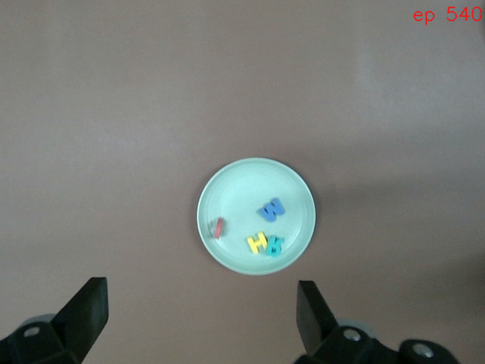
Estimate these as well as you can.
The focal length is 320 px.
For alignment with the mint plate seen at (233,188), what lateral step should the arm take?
right: 0.027 m
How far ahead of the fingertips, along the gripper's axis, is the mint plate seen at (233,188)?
around 0.398 m
